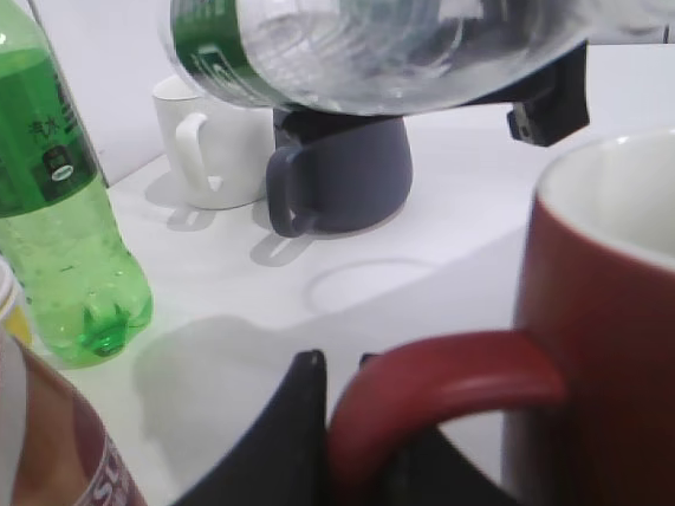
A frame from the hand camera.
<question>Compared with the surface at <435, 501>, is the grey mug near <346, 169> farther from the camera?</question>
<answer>yes</answer>
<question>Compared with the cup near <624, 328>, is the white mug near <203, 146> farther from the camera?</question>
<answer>yes</answer>
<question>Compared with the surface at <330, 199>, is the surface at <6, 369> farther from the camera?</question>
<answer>no</answer>
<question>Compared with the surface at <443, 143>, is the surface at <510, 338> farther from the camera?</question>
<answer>no</answer>
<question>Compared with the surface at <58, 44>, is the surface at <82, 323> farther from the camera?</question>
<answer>no</answer>
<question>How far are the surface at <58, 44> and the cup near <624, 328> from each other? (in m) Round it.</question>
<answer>0.48 metres</answer>
